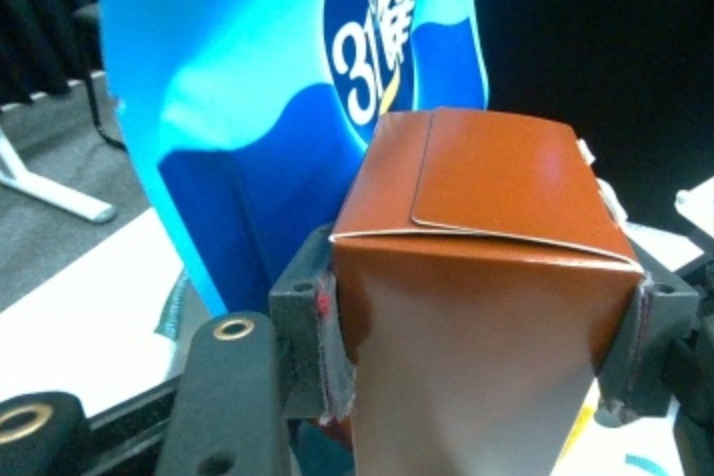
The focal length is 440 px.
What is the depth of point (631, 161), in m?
0.981
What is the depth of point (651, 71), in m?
0.865
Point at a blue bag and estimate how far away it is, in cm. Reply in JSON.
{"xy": [259, 83], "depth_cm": 9.2}
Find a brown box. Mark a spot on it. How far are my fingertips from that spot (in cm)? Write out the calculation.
Where the fingertips would meet: at (461, 263), depth ≈ 11.2 cm
Brown box: at (489, 271), depth ≈ 7.6 cm
Ahead = object depth − fingertip depth = 7.6 − 11.2 = -3.6 cm
Right of the fingertips ≈ 0.1 cm
Down from the fingertips ≈ -0.1 cm
Total distance = √(ahead² + right² + down²) = √((-3.6)² + 0.1² + (-0.1)²) = 3.6 cm
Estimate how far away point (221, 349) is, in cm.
6.6
